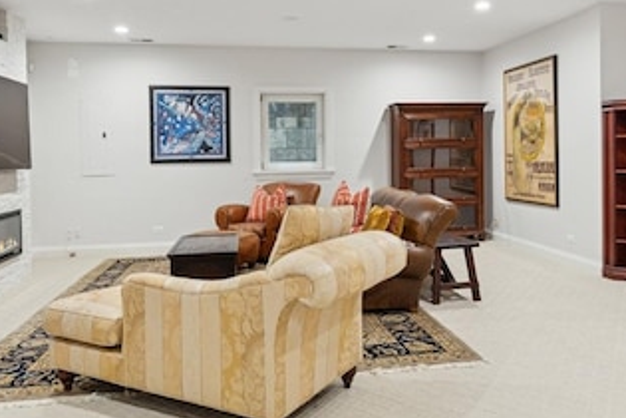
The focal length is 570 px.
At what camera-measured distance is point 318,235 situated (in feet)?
9.54

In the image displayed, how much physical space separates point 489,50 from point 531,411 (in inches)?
245

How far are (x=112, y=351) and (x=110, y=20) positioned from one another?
4358mm

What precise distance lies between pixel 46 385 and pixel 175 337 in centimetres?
107

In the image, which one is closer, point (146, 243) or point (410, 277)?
point (410, 277)

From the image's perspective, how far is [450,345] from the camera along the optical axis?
3.72m

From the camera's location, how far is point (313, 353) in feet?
9.04

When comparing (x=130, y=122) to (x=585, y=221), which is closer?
(x=585, y=221)

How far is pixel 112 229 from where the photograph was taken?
25.0 feet

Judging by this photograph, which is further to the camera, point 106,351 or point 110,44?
point 110,44

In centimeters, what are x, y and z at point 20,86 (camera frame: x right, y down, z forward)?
(-292, -126, 586)

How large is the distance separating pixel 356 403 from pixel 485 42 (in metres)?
5.86

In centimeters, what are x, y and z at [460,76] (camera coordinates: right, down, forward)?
(218, -197, 810)

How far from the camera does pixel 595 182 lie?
18.6ft

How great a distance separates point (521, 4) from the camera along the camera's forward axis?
5.42 m

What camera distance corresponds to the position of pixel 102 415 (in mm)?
2974

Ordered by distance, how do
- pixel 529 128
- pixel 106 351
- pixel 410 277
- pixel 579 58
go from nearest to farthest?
pixel 106 351 < pixel 410 277 < pixel 579 58 < pixel 529 128

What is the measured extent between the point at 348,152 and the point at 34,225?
13.5ft

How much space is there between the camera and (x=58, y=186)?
294 inches

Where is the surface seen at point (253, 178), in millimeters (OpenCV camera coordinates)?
(-785, -455, 7831)

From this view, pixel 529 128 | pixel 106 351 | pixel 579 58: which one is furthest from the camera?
pixel 529 128

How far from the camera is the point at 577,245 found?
19.8ft

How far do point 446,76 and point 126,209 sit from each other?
15.7 ft
